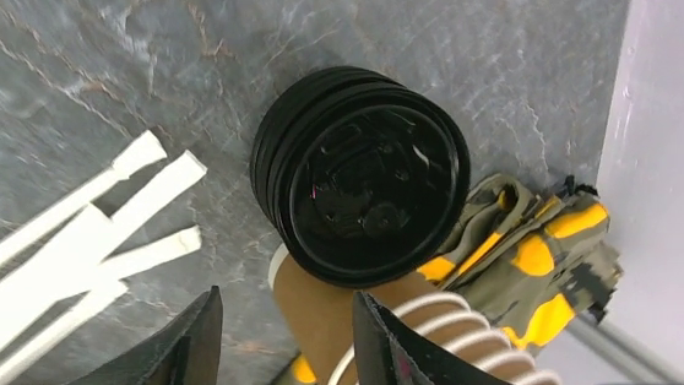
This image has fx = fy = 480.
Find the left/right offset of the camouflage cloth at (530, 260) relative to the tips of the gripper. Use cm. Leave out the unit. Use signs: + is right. 17.8
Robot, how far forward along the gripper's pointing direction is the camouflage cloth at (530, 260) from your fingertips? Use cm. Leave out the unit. 13.0
